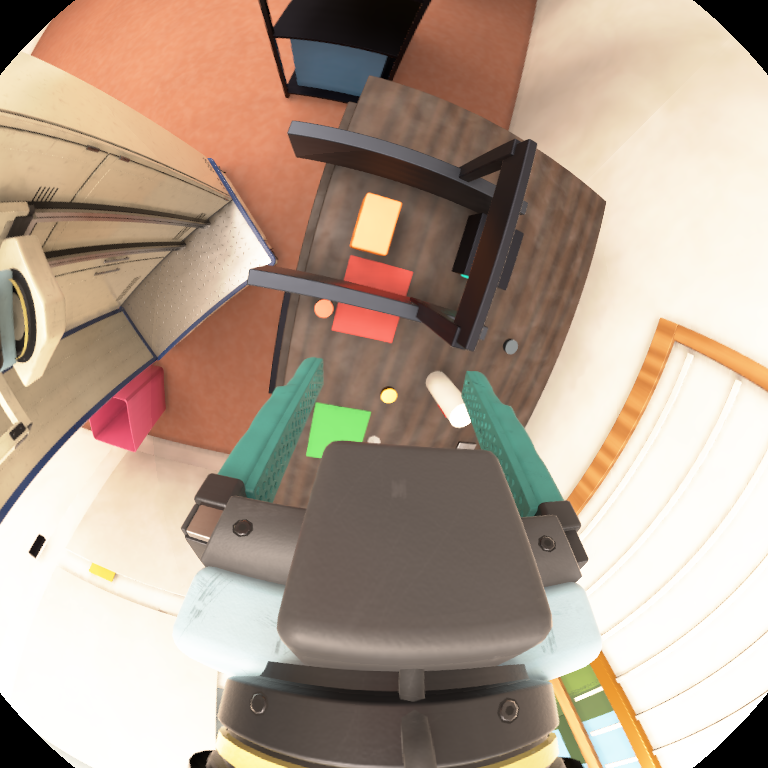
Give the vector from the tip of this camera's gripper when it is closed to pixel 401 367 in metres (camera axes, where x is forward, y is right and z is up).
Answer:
(0.335, 0.024, 0.024)

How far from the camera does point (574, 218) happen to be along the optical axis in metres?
0.43

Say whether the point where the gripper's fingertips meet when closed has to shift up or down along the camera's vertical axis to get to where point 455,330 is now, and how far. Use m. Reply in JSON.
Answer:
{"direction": "up", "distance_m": 0.044}

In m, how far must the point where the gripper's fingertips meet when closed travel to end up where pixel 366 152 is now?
0.29

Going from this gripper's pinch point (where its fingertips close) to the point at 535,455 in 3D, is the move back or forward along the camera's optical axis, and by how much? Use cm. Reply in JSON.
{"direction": "back", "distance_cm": 7.0}

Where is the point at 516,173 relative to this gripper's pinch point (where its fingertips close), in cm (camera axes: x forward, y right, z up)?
(1.8, 10.4, 17.1)

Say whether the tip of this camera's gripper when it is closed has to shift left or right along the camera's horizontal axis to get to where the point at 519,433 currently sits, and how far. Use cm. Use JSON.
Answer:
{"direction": "right", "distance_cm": 4.9}

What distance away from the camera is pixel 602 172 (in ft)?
1.86

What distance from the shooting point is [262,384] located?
57.44 inches

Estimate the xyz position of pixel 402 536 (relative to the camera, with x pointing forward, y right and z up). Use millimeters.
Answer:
(34, 2, -19)

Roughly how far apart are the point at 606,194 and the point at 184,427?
2199 mm

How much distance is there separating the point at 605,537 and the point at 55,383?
160.8 centimetres

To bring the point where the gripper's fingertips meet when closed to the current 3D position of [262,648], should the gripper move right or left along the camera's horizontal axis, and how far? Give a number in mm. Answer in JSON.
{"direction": "left", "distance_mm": 25}

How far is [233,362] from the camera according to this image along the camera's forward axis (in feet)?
4.53

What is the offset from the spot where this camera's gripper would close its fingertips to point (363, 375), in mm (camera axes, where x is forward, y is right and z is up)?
(329, -40, 10)

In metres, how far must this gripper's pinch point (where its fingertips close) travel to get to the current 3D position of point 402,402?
0.37

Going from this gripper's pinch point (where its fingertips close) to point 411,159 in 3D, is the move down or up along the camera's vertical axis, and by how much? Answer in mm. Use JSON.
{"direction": "up", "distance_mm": 260}

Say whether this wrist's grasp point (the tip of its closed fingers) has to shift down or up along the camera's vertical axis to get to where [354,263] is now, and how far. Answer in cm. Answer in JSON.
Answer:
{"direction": "up", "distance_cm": 17.5}

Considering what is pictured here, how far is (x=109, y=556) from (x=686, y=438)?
1870 mm

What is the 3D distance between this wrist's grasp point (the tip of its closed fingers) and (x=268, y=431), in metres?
0.09
